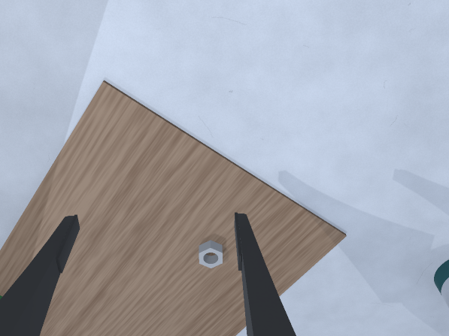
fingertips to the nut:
0.22 meters
